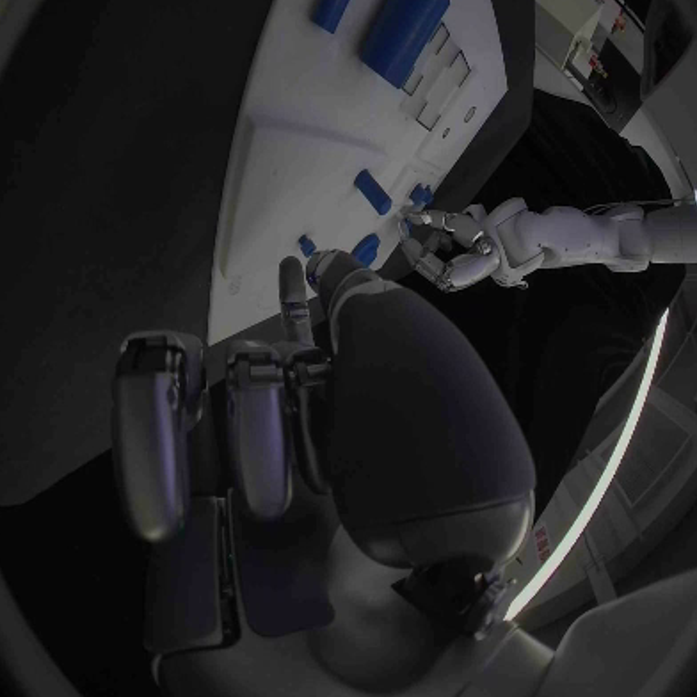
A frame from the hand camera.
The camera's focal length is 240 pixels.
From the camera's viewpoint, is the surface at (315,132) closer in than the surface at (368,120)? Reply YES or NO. YES
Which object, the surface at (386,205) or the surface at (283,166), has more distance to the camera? the surface at (386,205)
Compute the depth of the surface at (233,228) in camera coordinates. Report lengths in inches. 5.4 inches
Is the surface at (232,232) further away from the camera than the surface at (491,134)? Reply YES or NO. NO
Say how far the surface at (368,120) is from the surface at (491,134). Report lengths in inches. 15.6 inches
